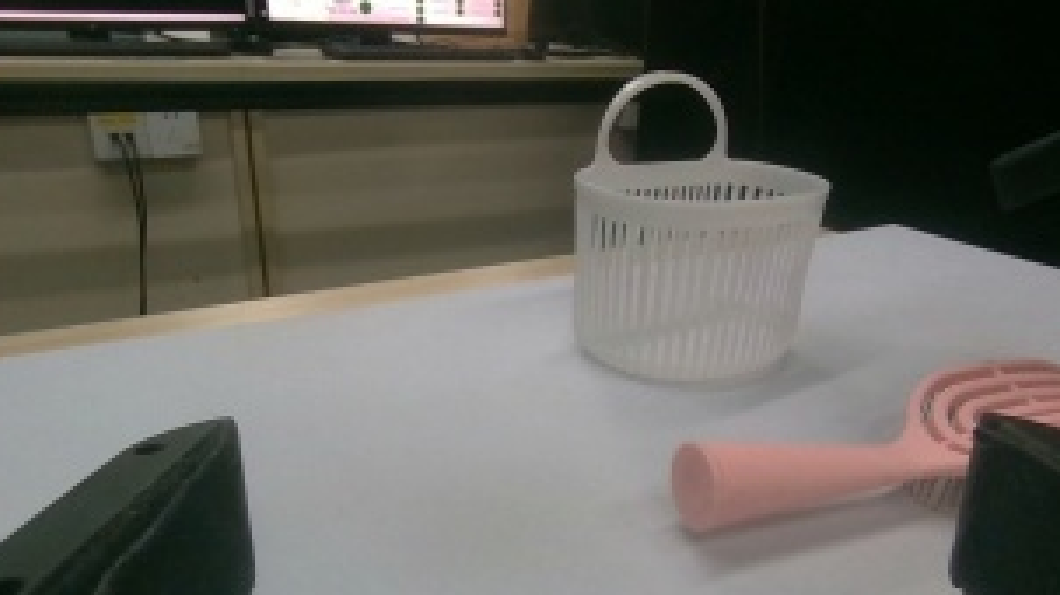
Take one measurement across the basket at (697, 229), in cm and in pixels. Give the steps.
Actual size ~ 11.8 cm
Edges: (579, 206), (807, 260)
Size in the image = sqrt((807 - 579)**2 + (260 - 206)**2) = 234 px
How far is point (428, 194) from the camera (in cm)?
162.6
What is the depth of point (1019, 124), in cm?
97.2
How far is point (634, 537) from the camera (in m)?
0.27
